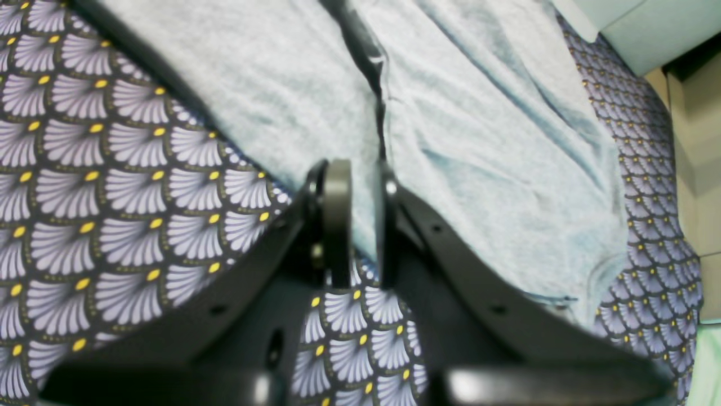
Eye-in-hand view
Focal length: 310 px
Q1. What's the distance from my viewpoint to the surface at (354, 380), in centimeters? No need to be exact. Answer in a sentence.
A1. From the viewpoint of this photo, the surface at (354, 380) is 18 centimeters away.

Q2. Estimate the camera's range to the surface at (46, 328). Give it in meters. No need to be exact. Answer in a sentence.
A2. From the viewpoint of this photo, the surface at (46, 328) is 0.14 meters away.

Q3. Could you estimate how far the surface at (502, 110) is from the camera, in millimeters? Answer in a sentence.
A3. The surface at (502, 110) appears at a camera distance of 319 millimeters.

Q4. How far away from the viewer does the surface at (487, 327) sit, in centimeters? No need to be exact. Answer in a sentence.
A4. Measured from the camera, the surface at (487, 327) is 5 centimeters away.

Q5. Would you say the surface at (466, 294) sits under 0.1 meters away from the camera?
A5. Yes

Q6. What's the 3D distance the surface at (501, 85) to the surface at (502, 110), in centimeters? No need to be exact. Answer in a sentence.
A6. The distance separating the surface at (501, 85) and the surface at (502, 110) is roughly 3 centimeters.

